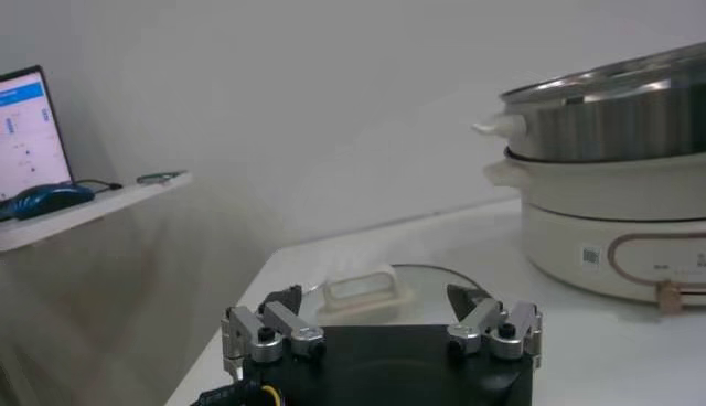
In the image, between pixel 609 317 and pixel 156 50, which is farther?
pixel 156 50

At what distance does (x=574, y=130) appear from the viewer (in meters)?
0.34

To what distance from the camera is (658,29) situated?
0.64 m

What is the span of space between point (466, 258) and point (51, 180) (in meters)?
0.79

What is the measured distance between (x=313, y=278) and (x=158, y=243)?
1.490 ft

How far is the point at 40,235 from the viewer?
1.290ft

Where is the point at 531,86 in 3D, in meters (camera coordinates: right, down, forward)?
(0.247, -0.169, 0.509)

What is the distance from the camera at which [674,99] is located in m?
0.28

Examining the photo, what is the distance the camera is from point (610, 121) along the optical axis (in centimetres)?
31.1

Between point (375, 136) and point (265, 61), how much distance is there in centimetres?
26.2

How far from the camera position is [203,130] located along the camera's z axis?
2.481 ft

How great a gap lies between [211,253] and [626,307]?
764 mm

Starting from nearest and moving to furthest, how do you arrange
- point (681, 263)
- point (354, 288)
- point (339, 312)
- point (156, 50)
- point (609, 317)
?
1. point (681, 263)
2. point (609, 317)
3. point (339, 312)
4. point (354, 288)
5. point (156, 50)

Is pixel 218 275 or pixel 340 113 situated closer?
pixel 340 113

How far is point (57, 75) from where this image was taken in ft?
2.46

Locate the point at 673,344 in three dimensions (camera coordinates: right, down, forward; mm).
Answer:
(264, 115, 299)

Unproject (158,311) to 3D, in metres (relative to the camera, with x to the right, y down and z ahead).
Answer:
(-0.485, 0.257, 0.879)

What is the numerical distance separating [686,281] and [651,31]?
555 millimetres

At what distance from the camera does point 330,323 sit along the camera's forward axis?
0.43 m

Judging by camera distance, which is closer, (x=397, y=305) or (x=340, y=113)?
(x=397, y=305)

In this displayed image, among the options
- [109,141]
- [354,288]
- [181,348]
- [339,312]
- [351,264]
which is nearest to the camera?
[339,312]

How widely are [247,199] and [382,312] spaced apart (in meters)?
0.47

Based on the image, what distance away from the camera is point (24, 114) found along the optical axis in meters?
0.69
